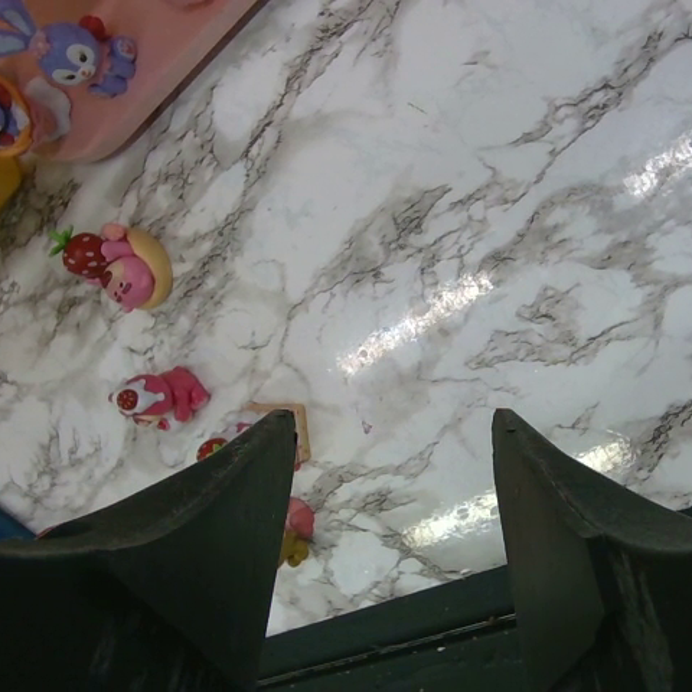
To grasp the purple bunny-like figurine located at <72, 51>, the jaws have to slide left.
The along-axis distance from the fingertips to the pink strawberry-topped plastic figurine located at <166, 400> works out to 13.9 centimetres.
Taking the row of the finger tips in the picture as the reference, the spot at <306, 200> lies above it.
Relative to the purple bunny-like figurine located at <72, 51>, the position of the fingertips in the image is lower.
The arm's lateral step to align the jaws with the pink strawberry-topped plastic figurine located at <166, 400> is 16.0 centimetres left.
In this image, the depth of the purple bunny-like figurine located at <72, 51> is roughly 32.1 centimetres.
